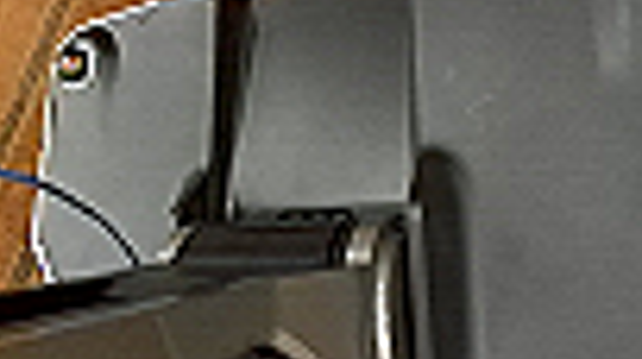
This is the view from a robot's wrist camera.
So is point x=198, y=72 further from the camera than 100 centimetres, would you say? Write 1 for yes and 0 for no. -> 0
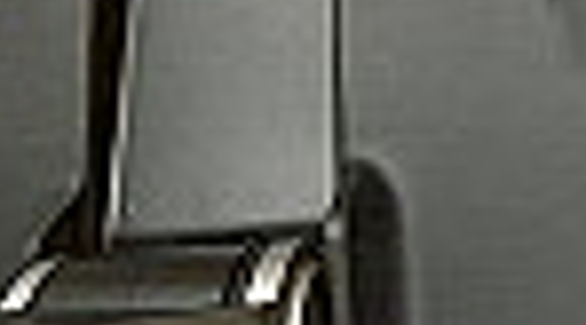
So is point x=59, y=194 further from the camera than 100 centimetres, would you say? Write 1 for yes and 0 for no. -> 0
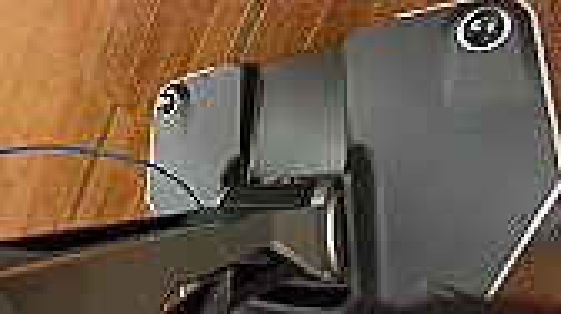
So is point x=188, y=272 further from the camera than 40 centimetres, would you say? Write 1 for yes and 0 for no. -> 0
